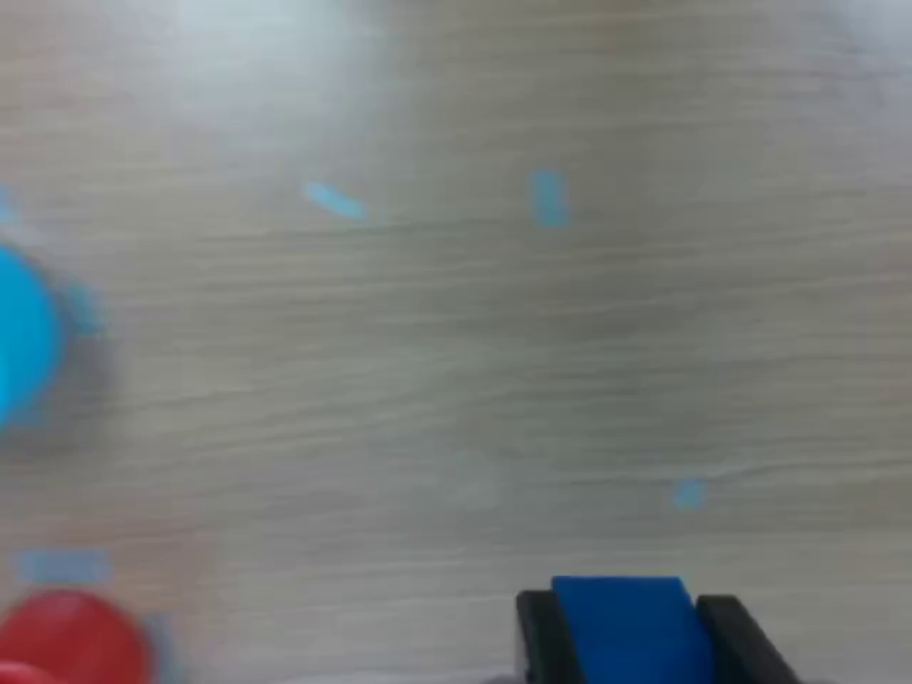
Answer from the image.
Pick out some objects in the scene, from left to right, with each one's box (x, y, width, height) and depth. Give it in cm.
red cup: [0, 589, 152, 95], 39.9 cm
blue tape piece: [16, 549, 94, 35], 43.0 cm
blue tape piece: [63, 284, 40, 51], 39.3 cm
blue tape piece: [142, 613, 40, 71], 43.8 cm
blue tape piece: [305, 182, 60, 37], 37.7 cm
blue tape piece: [530, 170, 37, 57], 37.4 cm
blue tape piece: [673, 479, 32, 31], 41.2 cm

